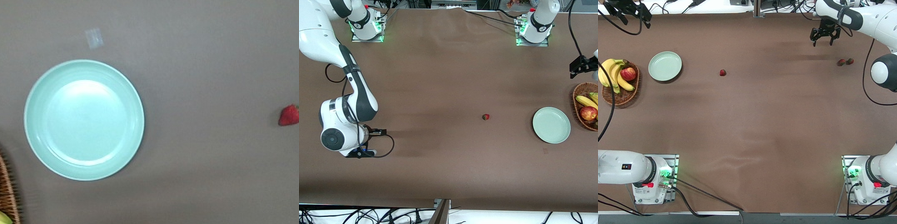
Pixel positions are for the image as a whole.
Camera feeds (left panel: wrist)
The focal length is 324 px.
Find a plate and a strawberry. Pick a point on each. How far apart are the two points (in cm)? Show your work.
Plate: pixel (85, 120), depth: about 54.7 cm
Strawberry: pixel (291, 115), depth: about 50.6 cm
Difference in the image plane: about 33.0 cm
Depth difference = 54.7 - 50.6 = 4.1 cm
Straight-line distance = sqrt(difference in the image plane^2 + depth difference^2) = sqrt(33.0^2 + 4.1^2) = 33.3 cm
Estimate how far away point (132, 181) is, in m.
0.561
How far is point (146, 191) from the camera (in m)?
0.562
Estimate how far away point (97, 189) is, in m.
0.567
